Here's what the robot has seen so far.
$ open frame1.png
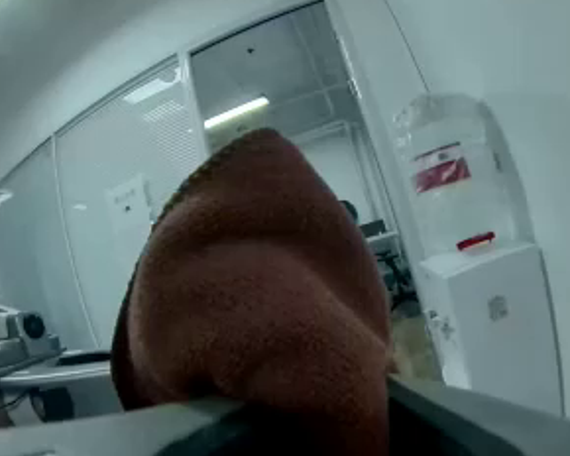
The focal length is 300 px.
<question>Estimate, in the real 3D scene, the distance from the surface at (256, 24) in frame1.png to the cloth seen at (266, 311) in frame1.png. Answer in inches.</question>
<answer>75.6</answer>
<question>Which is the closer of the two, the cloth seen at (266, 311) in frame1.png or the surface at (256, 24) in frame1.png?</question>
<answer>cloth seen at (266, 311) in frame1.png</answer>
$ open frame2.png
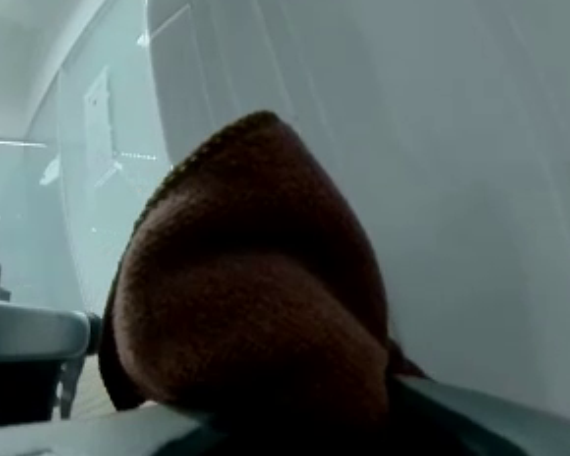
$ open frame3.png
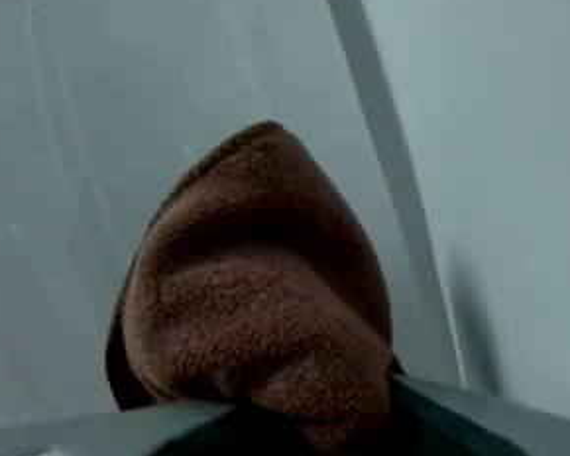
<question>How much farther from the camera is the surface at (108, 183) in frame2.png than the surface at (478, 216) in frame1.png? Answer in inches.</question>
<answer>34.0</answer>
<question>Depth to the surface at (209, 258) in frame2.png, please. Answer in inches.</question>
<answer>3.5</answer>
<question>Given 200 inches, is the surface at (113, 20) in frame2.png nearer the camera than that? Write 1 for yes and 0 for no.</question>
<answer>1</answer>
